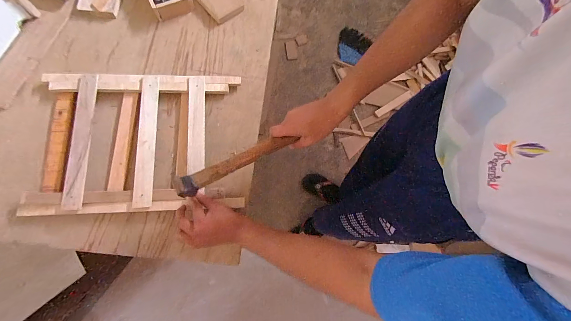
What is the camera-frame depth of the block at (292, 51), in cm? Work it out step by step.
Edges: (290, 40), (293, 60)
Real span across the line of sight ≈ 12.1 cm
Span in the image = √((293 − 290)² + (60 − 40)²) = 20 px
Focal length ≈ 250 px
Depth = focal length × real span ÷ span in the image = 250 × 12.1 ÷ 20 = 151.2 cm
